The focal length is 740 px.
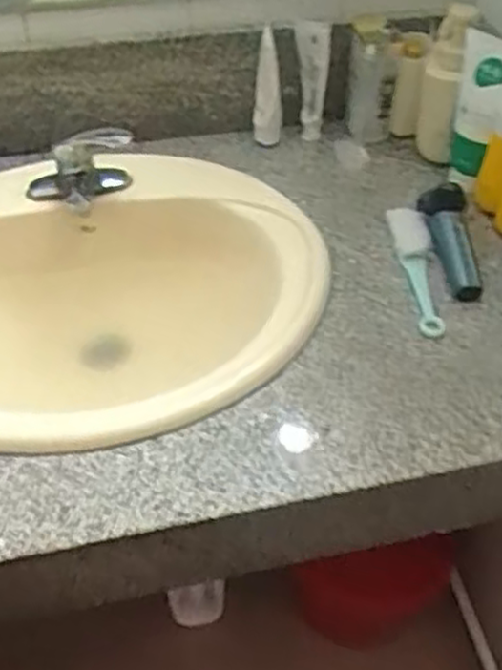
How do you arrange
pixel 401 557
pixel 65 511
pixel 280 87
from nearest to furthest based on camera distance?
1. pixel 65 511
2. pixel 280 87
3. pixel 401 557

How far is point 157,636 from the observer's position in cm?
130.9

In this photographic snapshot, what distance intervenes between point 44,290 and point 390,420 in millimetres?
462

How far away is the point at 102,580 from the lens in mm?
687

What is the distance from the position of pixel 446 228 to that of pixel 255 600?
797mm

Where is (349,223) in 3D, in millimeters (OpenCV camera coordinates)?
(122, -137, 904)

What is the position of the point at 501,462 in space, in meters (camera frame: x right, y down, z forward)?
(0.232, 0.118, 0.680)

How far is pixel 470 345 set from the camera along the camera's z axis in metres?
0.77

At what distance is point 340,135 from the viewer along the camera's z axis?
1.01 metres

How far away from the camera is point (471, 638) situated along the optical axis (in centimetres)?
125.2

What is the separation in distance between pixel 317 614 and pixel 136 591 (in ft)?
2.14

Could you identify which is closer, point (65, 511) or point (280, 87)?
point (65, 511)

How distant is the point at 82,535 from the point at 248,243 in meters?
0.41

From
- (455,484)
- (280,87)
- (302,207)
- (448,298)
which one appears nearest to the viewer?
(455,484)

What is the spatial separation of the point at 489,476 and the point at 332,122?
55.2 centimetres

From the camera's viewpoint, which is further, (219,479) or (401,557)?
(401,557)

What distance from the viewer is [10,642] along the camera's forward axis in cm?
128.6

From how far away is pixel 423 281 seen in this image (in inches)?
32.90

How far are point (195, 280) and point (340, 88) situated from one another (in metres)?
0.35

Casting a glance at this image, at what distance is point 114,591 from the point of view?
2.369 ft

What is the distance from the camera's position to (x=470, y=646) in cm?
124.8

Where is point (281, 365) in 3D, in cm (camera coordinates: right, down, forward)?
(3.1, 3.0, 74.9)

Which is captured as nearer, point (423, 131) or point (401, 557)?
point (423, 131)
